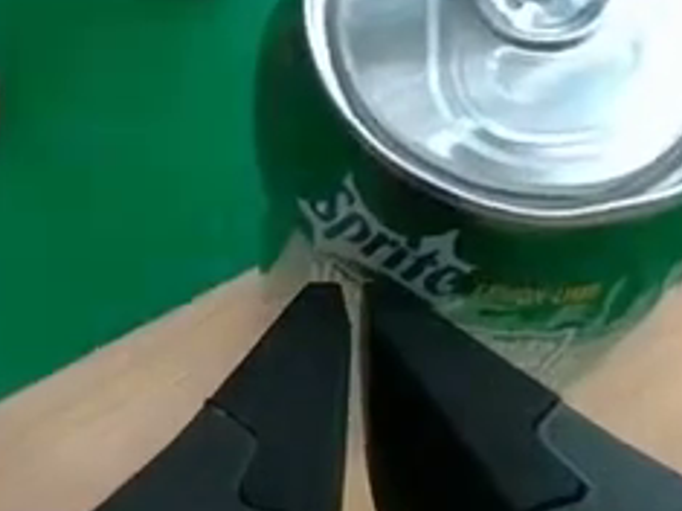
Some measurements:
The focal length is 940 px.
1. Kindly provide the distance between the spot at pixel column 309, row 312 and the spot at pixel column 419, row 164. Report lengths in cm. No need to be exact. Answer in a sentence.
The distance of the spot at pixel column 309, row 312 from the spot at pixel column 419, row 164 is about 2 cm.
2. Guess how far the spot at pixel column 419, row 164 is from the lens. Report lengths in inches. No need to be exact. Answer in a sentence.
The distance between the lens and the spot at pixel column 419, row 164 is 4 in.
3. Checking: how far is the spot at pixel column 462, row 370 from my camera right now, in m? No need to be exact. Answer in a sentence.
Relative to the camera, the spot at pixel column 462, row 370 sits at a depth of 0.08 m.
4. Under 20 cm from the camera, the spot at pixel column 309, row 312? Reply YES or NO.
YES
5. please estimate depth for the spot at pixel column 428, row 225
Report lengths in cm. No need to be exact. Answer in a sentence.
In camera coordinates, the spot at pixel column 428, row 225 has a depth of 10 cm.
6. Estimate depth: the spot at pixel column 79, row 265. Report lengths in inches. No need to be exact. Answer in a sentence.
Relative to the camera, the spot at pixel column 79, row 265 sits at a depth of 10 in.
